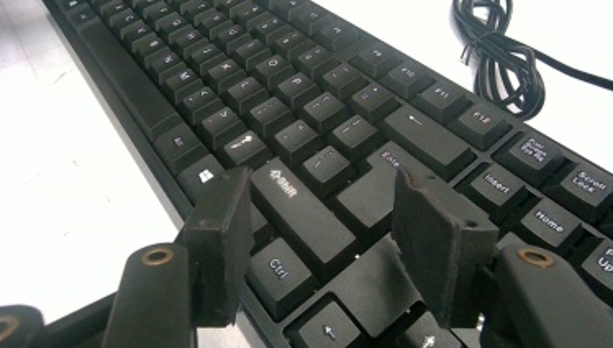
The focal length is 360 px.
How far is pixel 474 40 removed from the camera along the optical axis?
19.8 cm

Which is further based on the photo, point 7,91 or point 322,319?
point 7,91

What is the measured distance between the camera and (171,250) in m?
0.068

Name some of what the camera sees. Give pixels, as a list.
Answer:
- coiled cable [500,53]

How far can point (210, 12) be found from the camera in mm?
207

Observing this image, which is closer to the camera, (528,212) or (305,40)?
(528,212)

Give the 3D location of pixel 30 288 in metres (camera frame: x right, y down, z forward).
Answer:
(-0.107, 0.044, 0.133)

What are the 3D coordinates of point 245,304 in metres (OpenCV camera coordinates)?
(-0.020, 0.041, 0.112)

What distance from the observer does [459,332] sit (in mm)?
102

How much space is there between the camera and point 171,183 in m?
0.141

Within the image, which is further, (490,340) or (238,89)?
(238,89)

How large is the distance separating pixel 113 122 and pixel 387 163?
14.5cm

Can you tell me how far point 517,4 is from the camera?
23.3 cm

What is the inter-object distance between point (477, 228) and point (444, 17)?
19.9cm

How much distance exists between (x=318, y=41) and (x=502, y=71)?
93 millimetres

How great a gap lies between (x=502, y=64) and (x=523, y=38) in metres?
0.049

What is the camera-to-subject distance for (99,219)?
0.150 meters

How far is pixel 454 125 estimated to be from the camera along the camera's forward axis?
144mm
